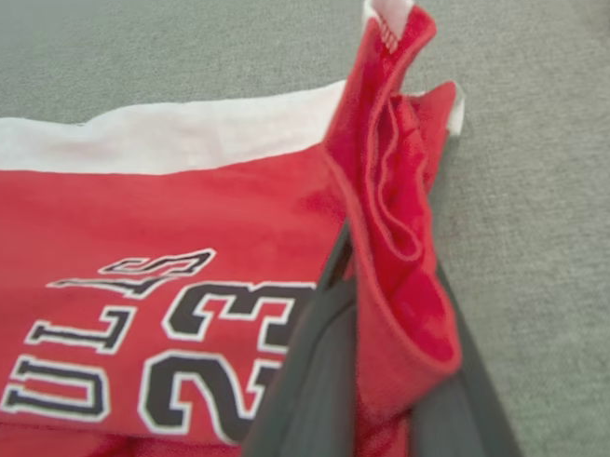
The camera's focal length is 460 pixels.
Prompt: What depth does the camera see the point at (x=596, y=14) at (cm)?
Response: That's 17.8cm.

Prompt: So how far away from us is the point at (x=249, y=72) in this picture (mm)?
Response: Approximately 211mm.

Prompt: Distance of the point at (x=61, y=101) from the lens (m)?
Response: Somewhere near 0.235m.

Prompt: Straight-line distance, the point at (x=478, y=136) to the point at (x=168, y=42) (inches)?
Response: About 7.0in apart.

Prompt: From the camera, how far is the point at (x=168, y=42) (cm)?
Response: Close to 25.2cm.

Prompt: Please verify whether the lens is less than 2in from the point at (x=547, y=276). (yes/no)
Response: No

